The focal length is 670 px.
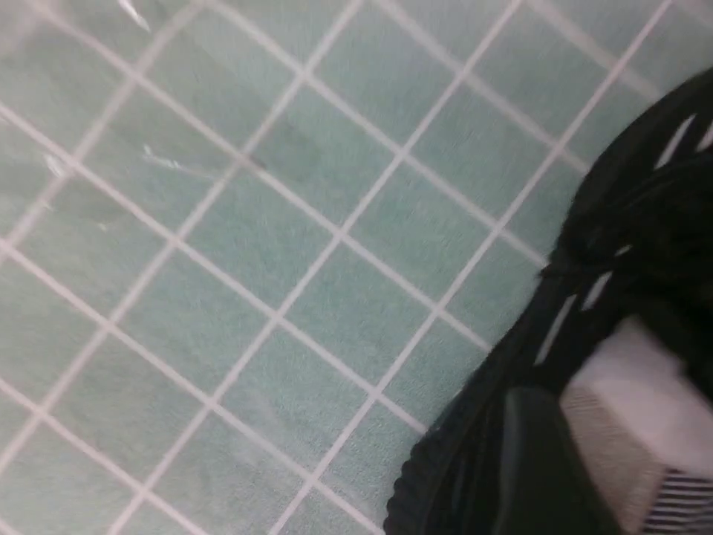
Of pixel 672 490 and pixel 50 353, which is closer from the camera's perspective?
pixel 672 490

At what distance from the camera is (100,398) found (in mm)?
260

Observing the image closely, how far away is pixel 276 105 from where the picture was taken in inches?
10.58

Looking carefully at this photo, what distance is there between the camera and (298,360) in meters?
0.262

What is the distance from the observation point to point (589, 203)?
0.783 feet

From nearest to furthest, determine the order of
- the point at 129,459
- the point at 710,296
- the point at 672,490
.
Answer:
1. the point at 710,296
2. the point at 672,490
3. the point at 129,459

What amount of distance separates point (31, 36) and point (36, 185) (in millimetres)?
58

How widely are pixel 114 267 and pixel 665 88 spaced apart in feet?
0.756

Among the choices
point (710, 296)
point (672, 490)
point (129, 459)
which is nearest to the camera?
point (710, 296)

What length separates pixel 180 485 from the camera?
10.13 inches

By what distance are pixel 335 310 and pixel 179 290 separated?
6.1 centimetres

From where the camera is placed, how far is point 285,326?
10.35 inches

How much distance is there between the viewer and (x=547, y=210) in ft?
0.872

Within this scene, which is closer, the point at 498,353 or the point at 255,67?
the point at 498,353

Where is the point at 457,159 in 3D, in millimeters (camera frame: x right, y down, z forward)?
(40, -43, 268)

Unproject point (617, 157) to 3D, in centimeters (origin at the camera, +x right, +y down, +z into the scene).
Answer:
(9.8, -4.2, 24.8)

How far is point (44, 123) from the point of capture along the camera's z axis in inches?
10.55

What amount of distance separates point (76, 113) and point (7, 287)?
72 mm

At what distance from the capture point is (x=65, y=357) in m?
0.261

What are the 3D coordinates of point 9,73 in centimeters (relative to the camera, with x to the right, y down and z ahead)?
(-13.4, -7.5, 26.9)

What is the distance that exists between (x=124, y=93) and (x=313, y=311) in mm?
112

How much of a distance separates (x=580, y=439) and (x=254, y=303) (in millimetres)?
131

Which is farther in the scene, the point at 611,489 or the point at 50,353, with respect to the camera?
the point at 50,353
